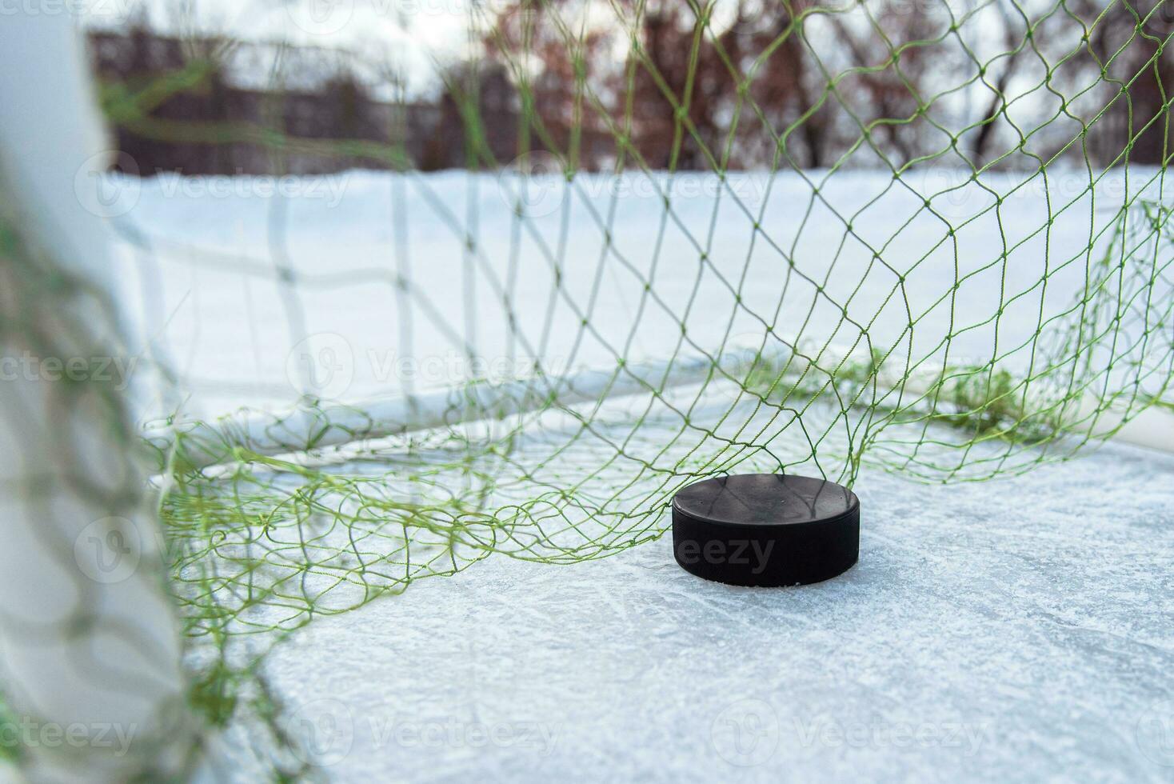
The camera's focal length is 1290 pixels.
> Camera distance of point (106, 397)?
About 41.6 centimetres.
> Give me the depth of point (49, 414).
About 41.2 centimetres.
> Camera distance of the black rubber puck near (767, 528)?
About 52.1 centimetres.
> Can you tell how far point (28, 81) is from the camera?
About 40.7 centimetres.
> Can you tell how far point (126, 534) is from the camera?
About 41.6 centimetres.
